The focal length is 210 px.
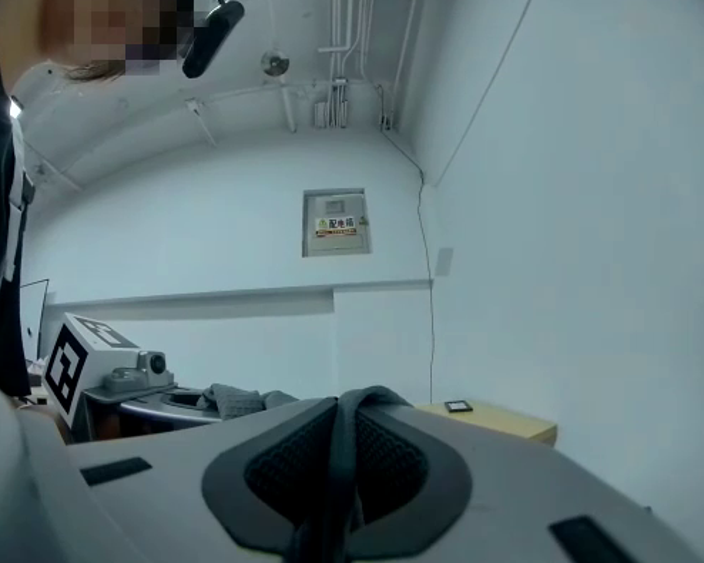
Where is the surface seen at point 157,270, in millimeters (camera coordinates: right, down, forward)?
(-1459, -102, 1287)

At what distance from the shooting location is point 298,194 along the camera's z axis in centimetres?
150.0

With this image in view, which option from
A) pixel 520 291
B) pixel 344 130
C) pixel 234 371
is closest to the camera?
pixel 520 291

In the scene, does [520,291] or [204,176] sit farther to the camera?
[204,176]

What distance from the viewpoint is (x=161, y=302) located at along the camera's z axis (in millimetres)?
1328

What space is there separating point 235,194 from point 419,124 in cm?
155.5

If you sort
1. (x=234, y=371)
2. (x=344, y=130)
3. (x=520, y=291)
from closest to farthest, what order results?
(x=520, y=291)
(x=234, y=371)
(x=344, y=130)

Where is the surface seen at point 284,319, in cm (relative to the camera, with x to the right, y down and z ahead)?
(-44.2, 25.0, 135.1)

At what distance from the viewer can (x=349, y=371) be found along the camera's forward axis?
1.214 meters

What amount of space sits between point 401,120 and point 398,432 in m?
2.207

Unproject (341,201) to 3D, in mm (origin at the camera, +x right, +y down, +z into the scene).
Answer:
(-77, -583, 1521)

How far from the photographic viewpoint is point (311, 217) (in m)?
1.476

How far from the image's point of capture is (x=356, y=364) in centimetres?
122.7

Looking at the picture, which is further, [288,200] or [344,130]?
[344,130]

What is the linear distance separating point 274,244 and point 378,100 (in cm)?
151.6

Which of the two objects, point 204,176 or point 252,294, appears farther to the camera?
point 204,176

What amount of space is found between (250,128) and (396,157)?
136.9cm

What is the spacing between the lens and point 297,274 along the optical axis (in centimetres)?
131.8

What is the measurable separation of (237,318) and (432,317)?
4.239 ft

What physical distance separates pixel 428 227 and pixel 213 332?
1.637 m

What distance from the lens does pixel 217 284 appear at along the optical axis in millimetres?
1276

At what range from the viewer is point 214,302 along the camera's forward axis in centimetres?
135.2

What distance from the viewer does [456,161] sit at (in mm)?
1122
